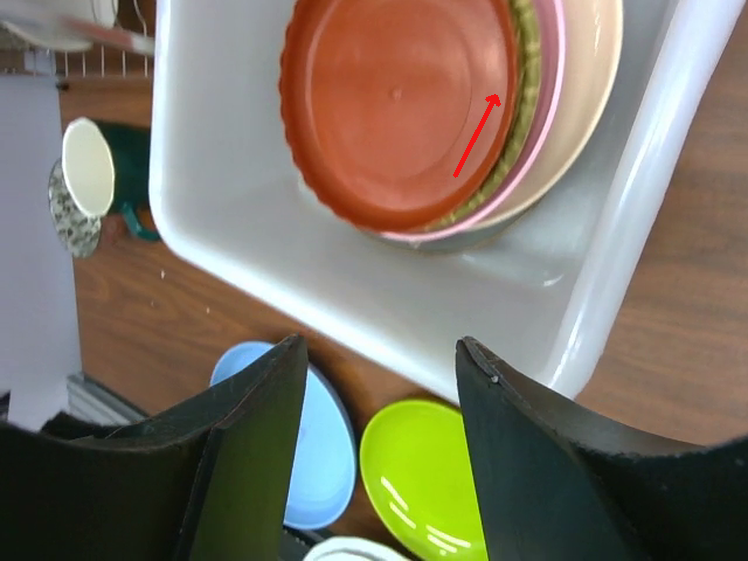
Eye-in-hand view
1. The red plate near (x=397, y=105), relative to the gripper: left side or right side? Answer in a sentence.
With the gripper as reference, the red plate near (x=397, y=105) sits to the right.
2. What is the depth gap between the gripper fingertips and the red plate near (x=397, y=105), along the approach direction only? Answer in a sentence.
In the pointing direction, the distance still to close between the jaws and the red plate near (x=397, y=105) is 8 inches.
